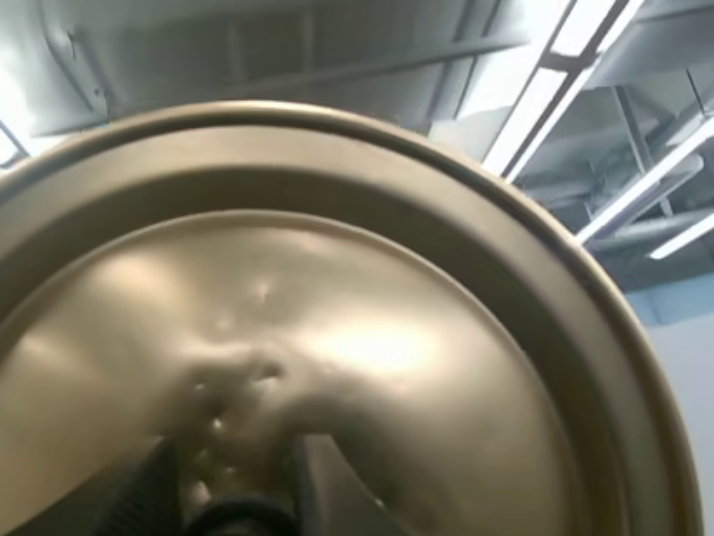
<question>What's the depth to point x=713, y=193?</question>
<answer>549 cm.</answer>
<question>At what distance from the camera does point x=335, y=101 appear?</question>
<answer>259 cm.</answer>
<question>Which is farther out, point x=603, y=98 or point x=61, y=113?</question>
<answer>Point x=603, y=98.</answer>
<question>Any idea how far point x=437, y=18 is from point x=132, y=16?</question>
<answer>95 cm.</answer>
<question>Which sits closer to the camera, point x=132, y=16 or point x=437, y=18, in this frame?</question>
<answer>Point x=132, y=16.</answer>
